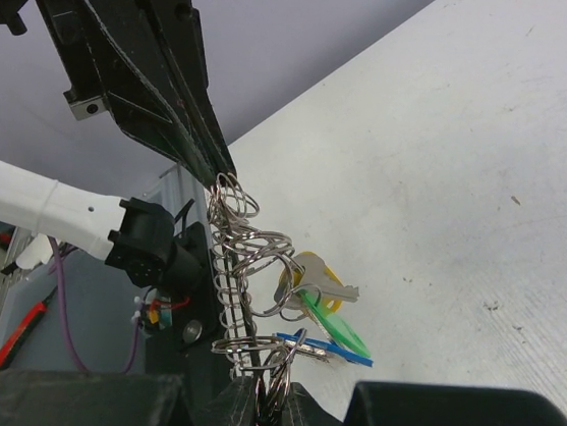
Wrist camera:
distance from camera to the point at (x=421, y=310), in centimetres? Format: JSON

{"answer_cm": 37.3}

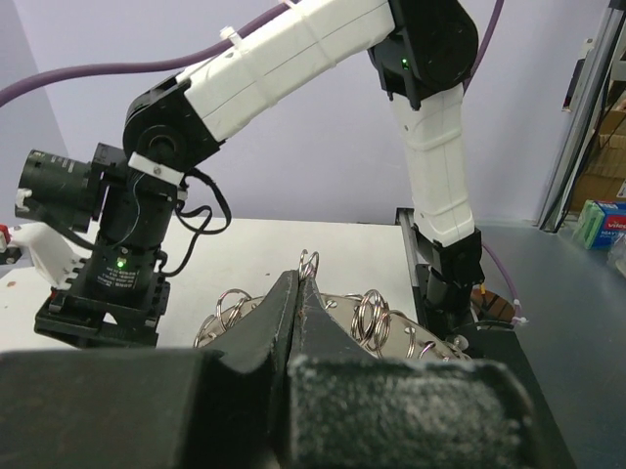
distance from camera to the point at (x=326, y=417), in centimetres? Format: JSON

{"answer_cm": 3.0}

